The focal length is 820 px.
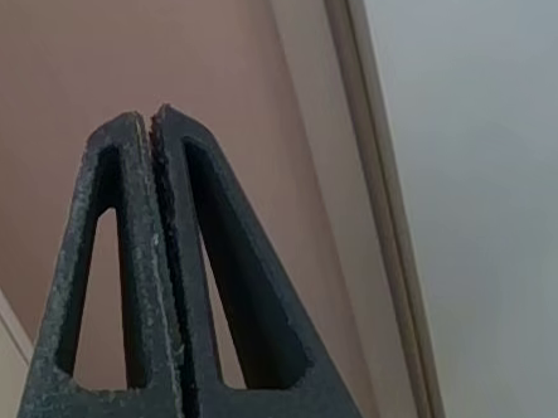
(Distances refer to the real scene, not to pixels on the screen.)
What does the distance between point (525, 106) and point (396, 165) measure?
0.297ft

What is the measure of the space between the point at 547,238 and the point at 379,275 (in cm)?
12.1

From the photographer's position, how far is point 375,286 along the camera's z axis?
27.10 inches

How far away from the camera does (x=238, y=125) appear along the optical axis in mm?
602

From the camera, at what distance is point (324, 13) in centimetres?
55.1

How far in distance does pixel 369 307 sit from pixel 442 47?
23.5 centimetres

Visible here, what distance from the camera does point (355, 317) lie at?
70.6 centimetres

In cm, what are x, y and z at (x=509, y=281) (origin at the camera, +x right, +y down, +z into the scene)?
(16.7, 5.4, 67.9)

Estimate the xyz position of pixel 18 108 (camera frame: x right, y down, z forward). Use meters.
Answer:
(-0.187, -0.073, 0.565)

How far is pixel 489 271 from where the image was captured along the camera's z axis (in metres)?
0.67

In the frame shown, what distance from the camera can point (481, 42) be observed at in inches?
22.12

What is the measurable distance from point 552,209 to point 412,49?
0.17 metres

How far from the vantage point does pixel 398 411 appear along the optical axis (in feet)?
2.53

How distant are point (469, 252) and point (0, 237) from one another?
356mm

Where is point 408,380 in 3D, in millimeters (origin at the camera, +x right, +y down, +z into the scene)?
(105, 147, 753)

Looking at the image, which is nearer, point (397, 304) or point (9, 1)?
point (9, 1)

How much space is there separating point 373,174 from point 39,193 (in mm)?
248

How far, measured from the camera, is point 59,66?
0.55m

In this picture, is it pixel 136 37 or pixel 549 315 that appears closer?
pixel 136 37

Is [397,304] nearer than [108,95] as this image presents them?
No

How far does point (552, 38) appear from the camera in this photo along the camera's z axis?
57.1cm
